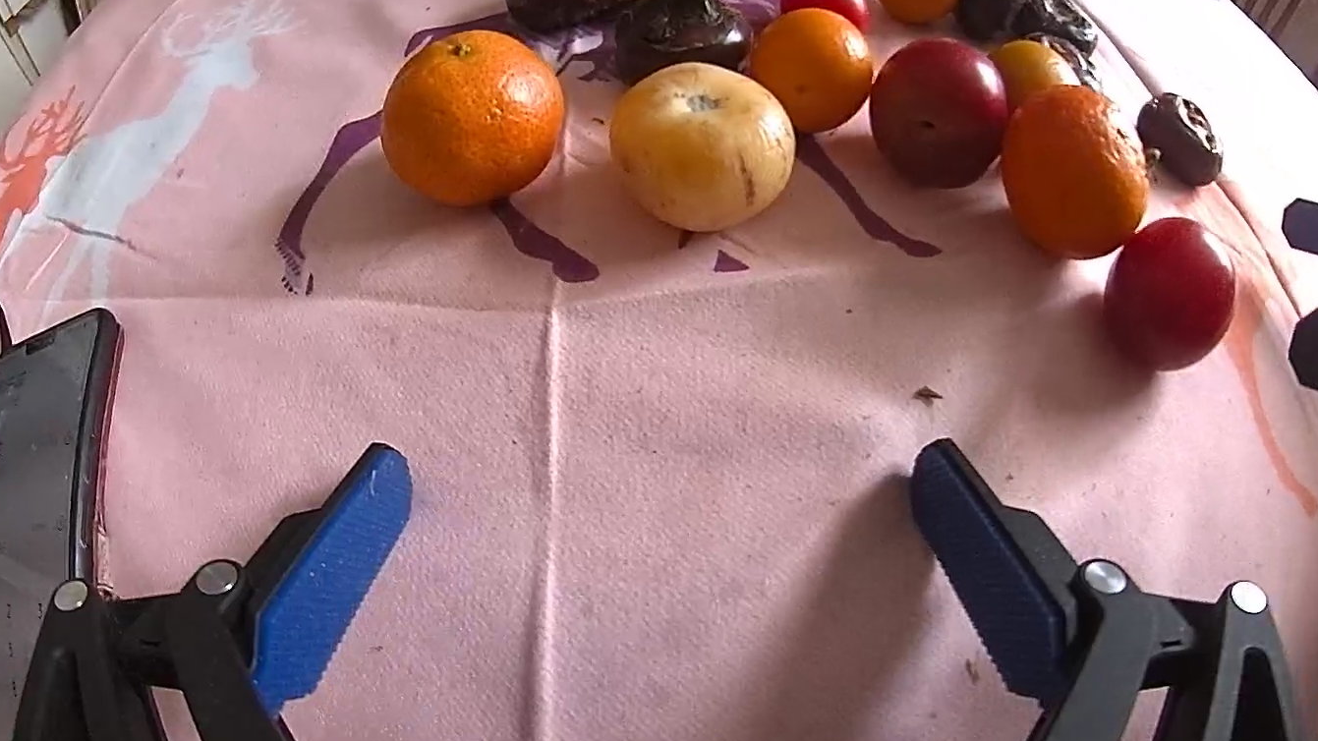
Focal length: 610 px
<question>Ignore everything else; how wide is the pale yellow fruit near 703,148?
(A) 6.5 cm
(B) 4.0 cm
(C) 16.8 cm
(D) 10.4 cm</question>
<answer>B</answer>
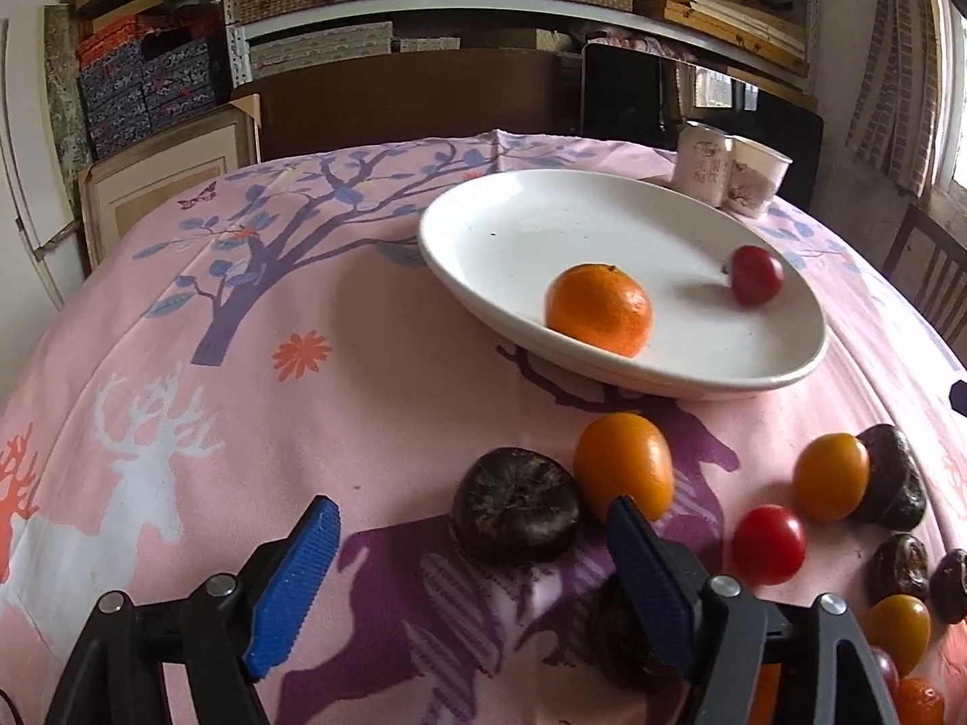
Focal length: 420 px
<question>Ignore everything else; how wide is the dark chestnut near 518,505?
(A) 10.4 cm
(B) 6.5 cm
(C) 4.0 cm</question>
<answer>C</answer>
